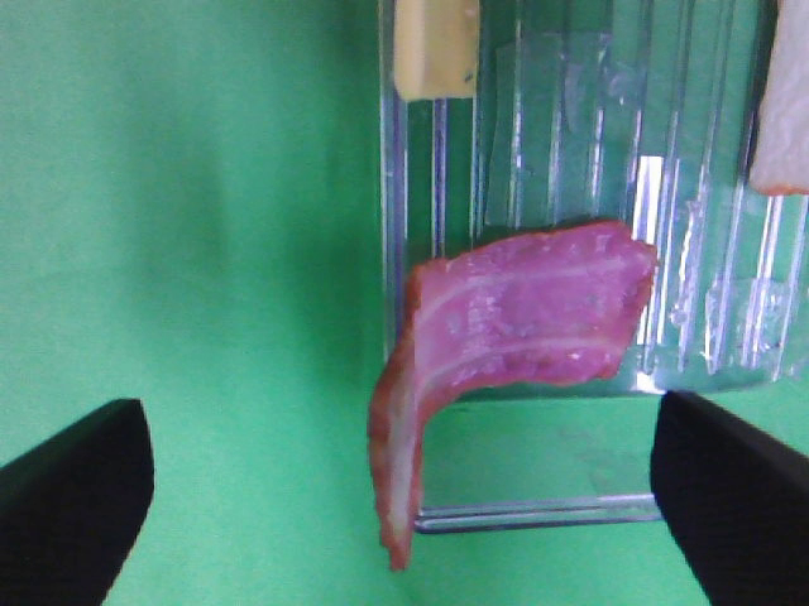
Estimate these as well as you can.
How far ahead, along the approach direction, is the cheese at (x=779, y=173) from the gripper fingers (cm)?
roughly 5.9 cm
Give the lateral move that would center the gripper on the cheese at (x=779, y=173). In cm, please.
9.8 cm to the right
